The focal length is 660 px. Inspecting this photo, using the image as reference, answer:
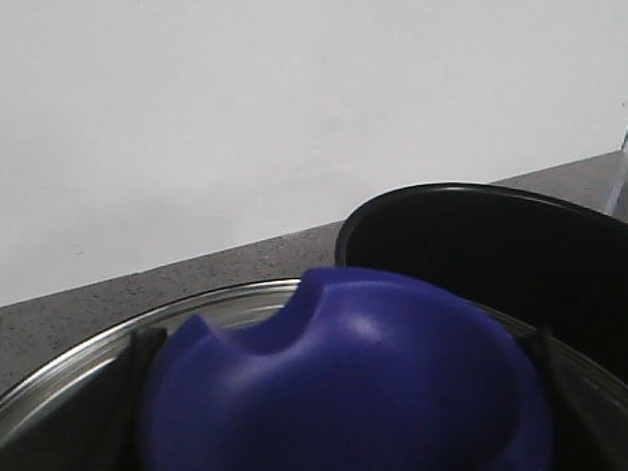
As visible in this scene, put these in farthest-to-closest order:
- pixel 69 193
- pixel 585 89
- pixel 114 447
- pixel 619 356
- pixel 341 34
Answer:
1. pixel 585 89
2. pixel 341 34
3. pixel 69 193
4. pixel 619 356
5. pixel 114 447

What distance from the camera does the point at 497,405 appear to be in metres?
0.083

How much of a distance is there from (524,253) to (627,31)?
0.456 m

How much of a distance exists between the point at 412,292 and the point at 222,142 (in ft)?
1.227

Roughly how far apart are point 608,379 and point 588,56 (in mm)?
592

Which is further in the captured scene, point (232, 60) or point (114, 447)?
point (232, 60)

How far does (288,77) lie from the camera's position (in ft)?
1.497

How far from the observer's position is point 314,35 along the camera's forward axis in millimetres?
450

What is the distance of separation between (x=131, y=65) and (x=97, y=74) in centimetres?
2.0

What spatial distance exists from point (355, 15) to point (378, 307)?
15.95 inches

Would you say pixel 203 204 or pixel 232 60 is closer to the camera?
pixel 232 60

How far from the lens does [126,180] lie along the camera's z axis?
1.398 ft

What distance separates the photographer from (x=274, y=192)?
0.506 metres

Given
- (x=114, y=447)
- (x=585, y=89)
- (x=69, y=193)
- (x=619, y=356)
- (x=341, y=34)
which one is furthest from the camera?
(x=585, y=89)

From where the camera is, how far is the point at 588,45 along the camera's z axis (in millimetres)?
653

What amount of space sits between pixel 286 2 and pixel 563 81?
1.186ft

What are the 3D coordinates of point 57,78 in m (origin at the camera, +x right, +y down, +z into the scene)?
(-0.139, -0.086, 0.367)

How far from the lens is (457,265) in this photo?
36.3 centimetres

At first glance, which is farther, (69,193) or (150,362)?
(69,193)

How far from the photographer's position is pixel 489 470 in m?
0.078

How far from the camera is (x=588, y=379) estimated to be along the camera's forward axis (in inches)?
3.25

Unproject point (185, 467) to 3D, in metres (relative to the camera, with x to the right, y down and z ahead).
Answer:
(-0.014, 0.025, 0.076)

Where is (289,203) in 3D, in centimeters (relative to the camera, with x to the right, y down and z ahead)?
(-1.9, -2.5, 52.2)
